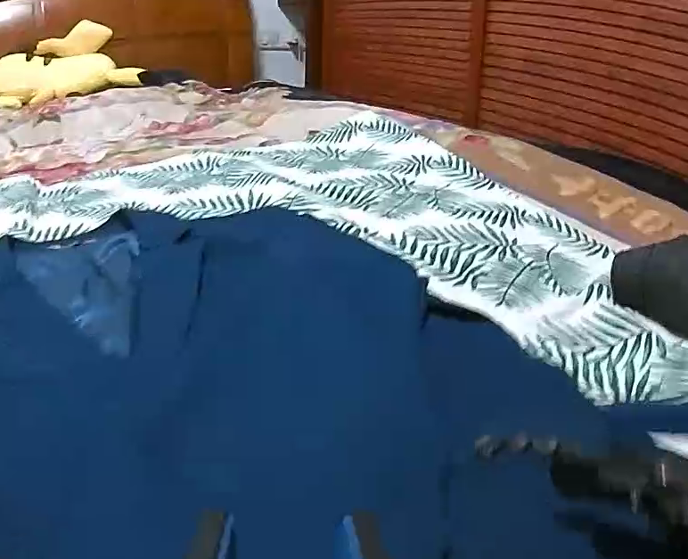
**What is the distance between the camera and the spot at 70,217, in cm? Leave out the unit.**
60.1

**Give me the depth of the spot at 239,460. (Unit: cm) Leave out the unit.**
24.2

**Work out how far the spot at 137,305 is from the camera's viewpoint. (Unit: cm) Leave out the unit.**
38.9

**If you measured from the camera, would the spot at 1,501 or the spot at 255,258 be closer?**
spot at 1,501

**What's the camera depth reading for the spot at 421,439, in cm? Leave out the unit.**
25.5

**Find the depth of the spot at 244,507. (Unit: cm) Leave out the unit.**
21.3

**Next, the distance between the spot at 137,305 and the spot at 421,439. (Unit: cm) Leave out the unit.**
24.2

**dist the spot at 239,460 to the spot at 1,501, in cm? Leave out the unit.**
11.4

